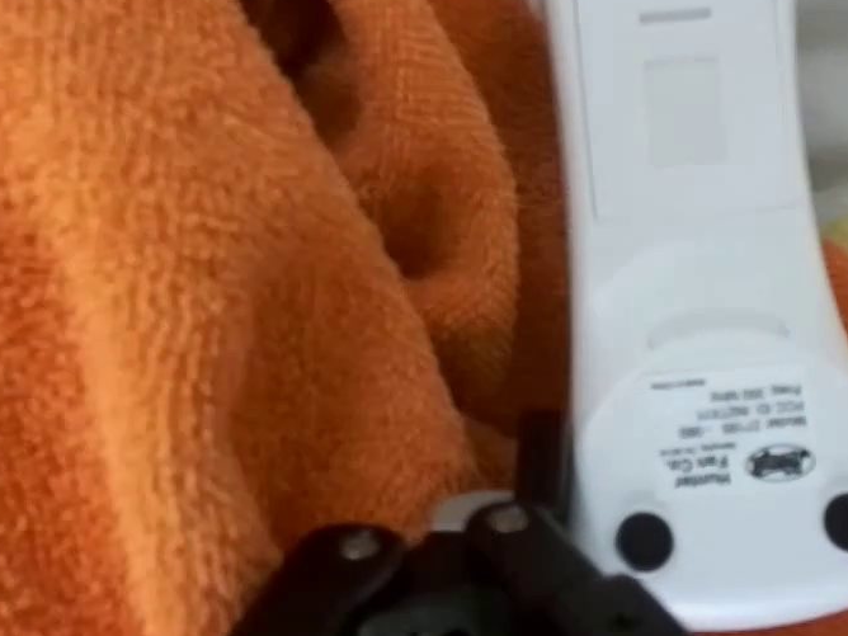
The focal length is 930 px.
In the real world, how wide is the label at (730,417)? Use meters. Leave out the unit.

0.025

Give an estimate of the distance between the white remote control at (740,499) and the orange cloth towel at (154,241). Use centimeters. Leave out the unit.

9.0

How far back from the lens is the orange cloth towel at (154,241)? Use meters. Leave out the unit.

0.115

